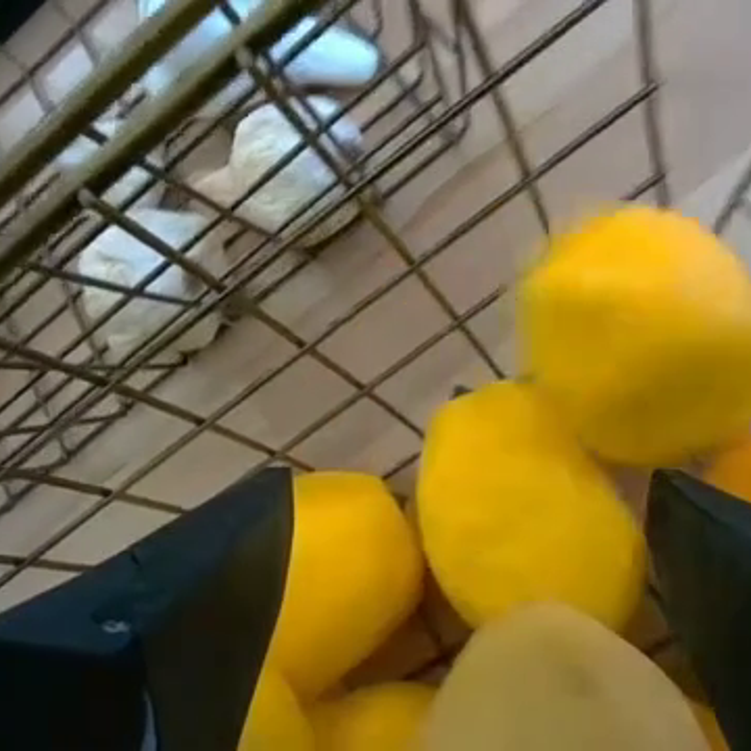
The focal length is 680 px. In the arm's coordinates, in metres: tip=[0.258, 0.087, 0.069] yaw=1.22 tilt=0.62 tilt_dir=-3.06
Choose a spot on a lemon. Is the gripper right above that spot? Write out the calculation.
Lemon: at (651, 336)
Going straight down, the gripper lands at: (494, 507)
Error right in the picture ~ 0.035 m
Error up in the picture ~ 0.034 m
Picture right, in the arm's axes = (cos(yaw), sin(yaw)) = (cos(1.22), sin(1.22)) = (0.344, 0.939)
Picture up, in the arm's axes = (-sin(yaw), cos(yaw)) = (-0.939, 0.344)
Move = error right * picture right + error up * picture up = 0.035 * (0.344, 0.939) + 0.034 * (-0.939, 0.344) = (-0.020, 0.045) m
Target = tip + move = (0.258, 0.087) + (-0.020, 0.045) = (0.238, 0.132) m
Length of the move = sqrt((-0.020)**2 + 0.045**2) = 0.049 m
Lined up (within 0.02 m)? 0.049 >= 0.02, so no
